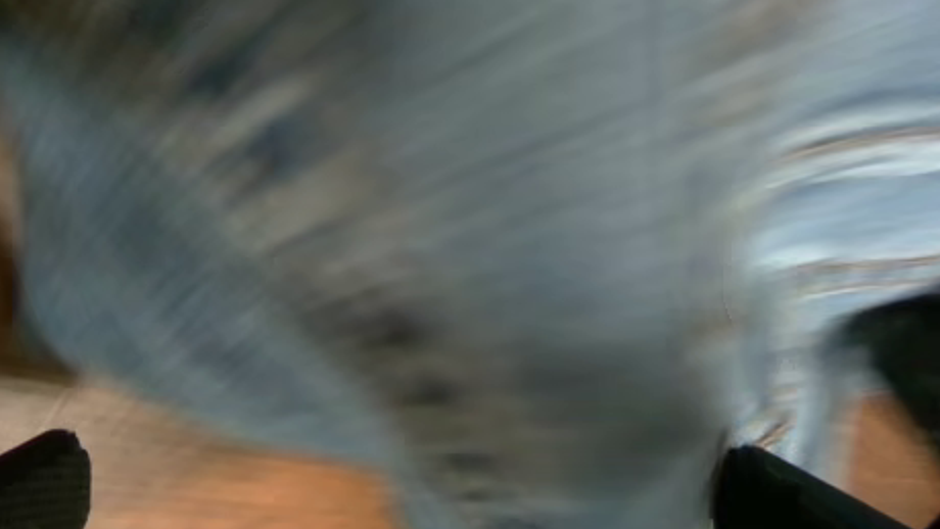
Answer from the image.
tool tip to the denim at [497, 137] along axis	3.2 cm.
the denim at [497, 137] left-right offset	1.5 cm right.
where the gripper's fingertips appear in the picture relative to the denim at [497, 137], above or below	Below.
